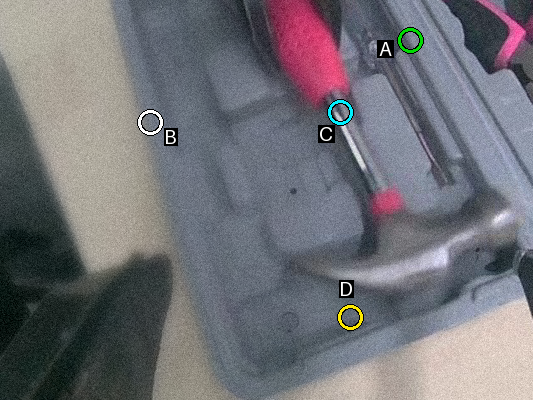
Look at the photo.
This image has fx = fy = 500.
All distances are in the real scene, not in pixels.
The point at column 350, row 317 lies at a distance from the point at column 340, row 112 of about 7.7 cm.
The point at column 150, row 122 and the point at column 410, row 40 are 11.0 cm apart.
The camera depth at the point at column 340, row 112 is 18.7 cm.
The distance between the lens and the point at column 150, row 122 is 20.6 cm.
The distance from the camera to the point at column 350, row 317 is 18.4 cm.
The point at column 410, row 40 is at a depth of 20.0 cm.
